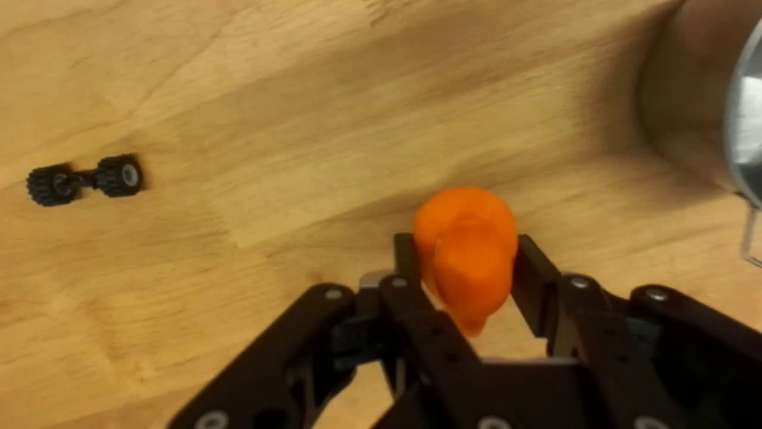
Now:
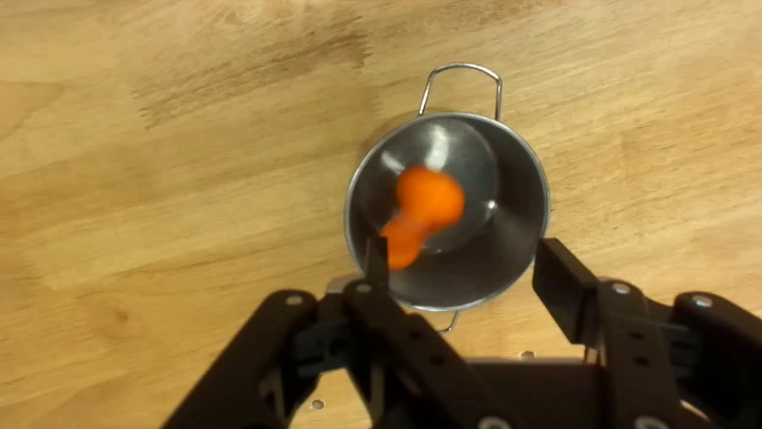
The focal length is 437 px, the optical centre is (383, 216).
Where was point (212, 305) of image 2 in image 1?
hidden
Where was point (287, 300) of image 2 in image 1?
on the gripper
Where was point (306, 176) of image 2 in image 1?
[572, 75]
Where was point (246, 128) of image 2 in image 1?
[500, 12]
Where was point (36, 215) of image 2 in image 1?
[228, 152]
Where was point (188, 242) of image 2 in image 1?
[407, 178]
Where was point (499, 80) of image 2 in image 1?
out of view
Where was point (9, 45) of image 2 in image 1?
out of view
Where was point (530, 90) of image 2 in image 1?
out of view
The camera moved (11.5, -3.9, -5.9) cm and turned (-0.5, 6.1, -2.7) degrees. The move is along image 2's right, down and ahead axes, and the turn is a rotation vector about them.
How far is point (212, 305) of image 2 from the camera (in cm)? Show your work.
Same point in image 1: hidden, so can't triangulate
Estimated depth ≈ 30.0 cm
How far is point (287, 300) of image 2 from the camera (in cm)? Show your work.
Same point in image 1: it moves with the camera, so can't triangulate
Estimated depth ≈ 11.4 cm
